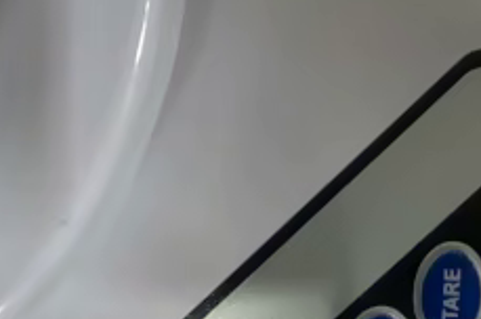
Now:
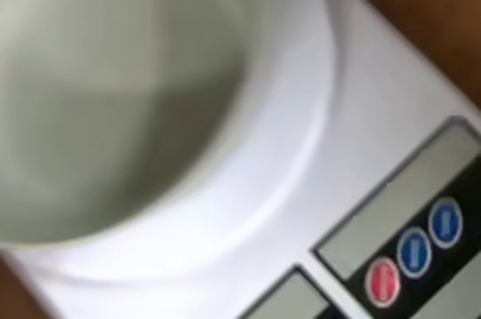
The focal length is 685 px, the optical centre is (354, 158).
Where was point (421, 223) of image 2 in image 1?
[395, 295]
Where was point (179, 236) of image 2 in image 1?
out of view
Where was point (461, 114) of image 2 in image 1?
out of view
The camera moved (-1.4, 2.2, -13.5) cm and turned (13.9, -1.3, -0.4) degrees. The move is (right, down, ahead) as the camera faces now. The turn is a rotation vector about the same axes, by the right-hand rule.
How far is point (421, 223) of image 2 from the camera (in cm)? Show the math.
In image 1: (395, 295)
Lens distortion: small
Without the rotation = (395, 295) rotated by (-13.9, 1.3, 0.4) degrees = (413, 481)
Disparity in y = 481 − 223 = 258 px
Pixels from centre = 481 − 158 = 323 px
Depth = (focal length × move down − pixels from centre × move ahead) / disparity = (685 × 2.2 − 323 × (-13.5)) / 258 = (1507 − (-4360.5)) / 258 = 5867.5 / 258 = 22.7 cm
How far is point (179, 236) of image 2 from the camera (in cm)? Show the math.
In image 1: out of view, so can't triangulate
Depth by eye ≈ 21.6 cm
